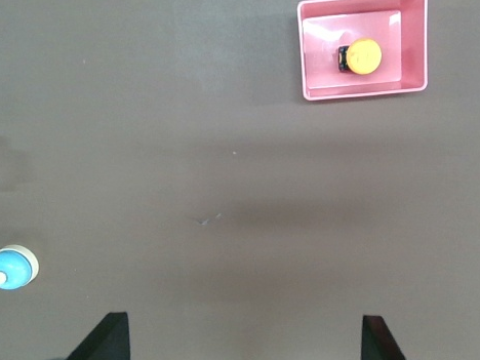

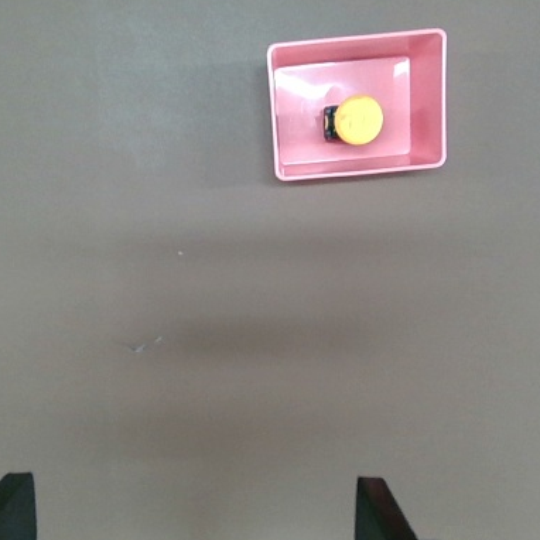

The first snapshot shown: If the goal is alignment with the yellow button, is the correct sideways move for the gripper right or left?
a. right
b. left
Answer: a
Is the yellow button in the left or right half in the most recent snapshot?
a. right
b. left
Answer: a
